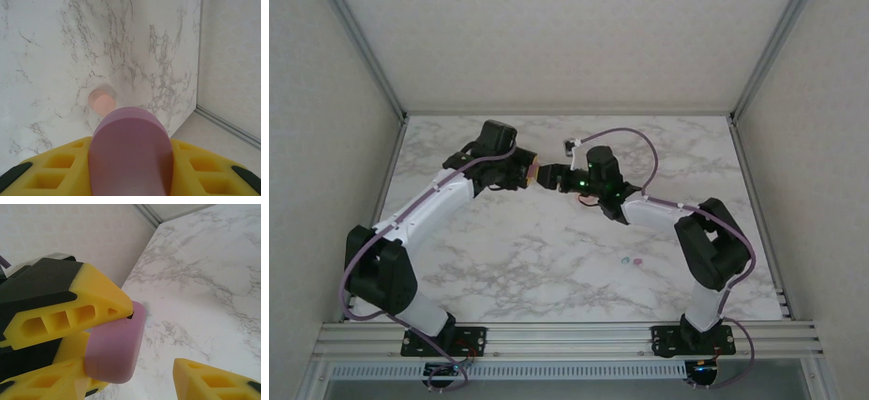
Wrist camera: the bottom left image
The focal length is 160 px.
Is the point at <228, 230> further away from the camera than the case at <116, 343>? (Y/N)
Y.

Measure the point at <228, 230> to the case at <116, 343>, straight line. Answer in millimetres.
373 mm.

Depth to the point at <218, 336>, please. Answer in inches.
9.7 in.

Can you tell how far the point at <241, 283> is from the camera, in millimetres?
259 mm.

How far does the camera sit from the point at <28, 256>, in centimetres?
49.8 cm.

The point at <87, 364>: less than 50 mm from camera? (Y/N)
N.

